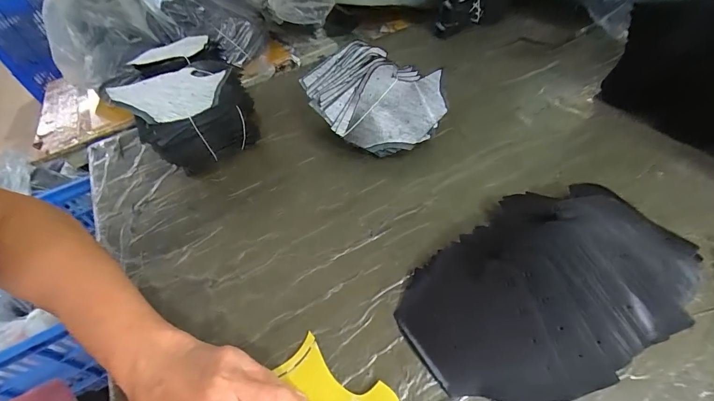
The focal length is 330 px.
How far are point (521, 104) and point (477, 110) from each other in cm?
6.6

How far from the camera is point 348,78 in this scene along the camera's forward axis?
446mm

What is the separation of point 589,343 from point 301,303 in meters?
0.23

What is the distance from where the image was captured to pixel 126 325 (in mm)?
263

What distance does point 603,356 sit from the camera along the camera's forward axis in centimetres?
23.1

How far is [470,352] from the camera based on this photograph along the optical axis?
262mm

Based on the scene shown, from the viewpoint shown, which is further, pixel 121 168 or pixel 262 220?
pixel 121 168

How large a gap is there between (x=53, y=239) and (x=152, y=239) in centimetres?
10.1

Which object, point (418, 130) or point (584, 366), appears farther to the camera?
point (418, 130)

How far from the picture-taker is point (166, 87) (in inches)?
15.73

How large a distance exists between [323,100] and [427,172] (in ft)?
0.55

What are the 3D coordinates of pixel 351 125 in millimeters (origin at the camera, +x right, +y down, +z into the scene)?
(-7, -95, 418)

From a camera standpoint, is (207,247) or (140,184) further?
(140,184)

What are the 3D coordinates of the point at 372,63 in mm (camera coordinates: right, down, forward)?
(19, -175, 425)

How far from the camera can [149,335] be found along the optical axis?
0.842 ft

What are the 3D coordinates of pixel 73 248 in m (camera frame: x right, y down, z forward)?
(-0.247, 0.042, 0.289)

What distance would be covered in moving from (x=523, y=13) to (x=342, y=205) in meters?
0.56

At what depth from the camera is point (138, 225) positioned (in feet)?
1.28

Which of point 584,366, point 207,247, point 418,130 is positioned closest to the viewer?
point 584,366

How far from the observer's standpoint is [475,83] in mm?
558

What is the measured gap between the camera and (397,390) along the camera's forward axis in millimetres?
262

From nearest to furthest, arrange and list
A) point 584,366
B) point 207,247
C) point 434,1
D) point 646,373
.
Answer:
point 584,366
point 646,373
point 207,247
point 434,1

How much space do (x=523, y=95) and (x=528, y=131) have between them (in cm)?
8.5
